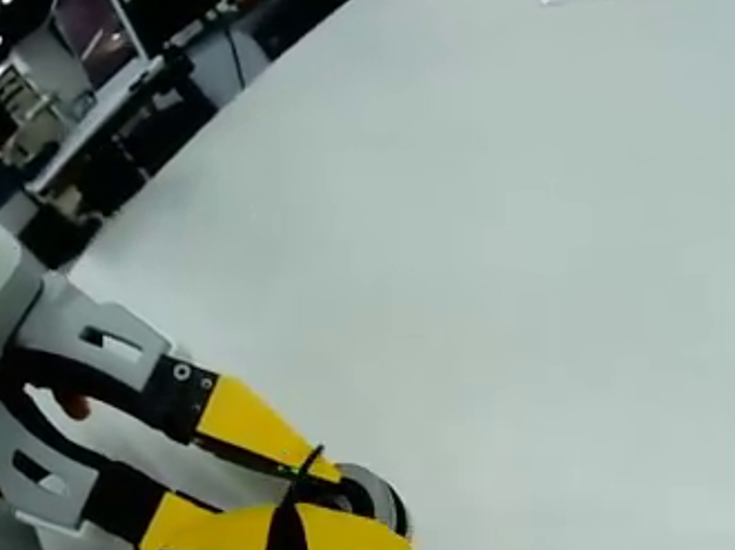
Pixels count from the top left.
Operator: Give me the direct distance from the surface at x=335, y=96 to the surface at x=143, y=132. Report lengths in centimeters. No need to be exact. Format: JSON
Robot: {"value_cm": 254}
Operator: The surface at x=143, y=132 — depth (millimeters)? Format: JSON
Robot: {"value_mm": 2501}
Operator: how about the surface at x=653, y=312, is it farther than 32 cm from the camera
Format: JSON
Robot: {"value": false}
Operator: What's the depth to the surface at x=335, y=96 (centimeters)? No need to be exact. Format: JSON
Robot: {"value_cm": 43}
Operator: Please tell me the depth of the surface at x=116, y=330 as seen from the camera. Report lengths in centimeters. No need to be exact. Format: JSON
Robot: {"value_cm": 14}
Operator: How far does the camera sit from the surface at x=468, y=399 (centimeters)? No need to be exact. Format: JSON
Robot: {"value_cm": 16}
